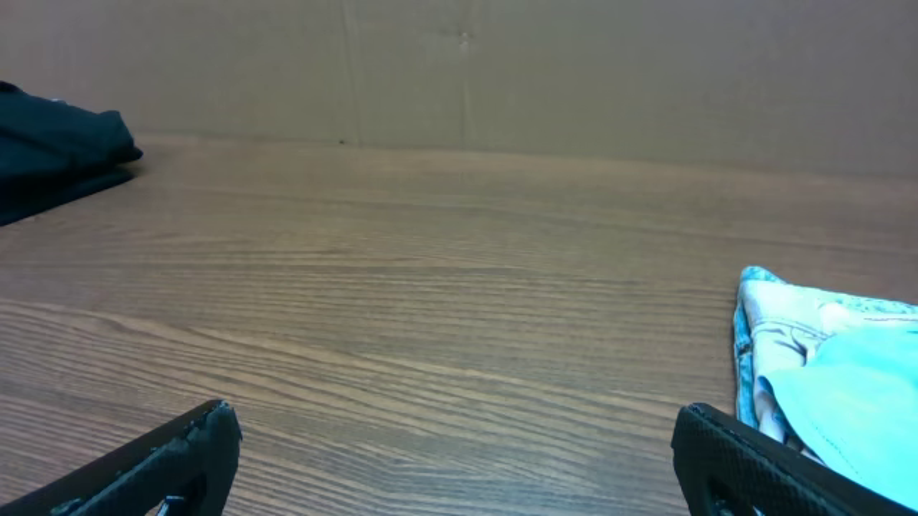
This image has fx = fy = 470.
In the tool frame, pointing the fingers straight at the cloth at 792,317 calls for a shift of 21.8 cm to the right and 9.0 cm down.
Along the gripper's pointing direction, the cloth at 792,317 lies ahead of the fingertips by 18.6 cm.
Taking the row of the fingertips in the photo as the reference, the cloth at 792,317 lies above it.
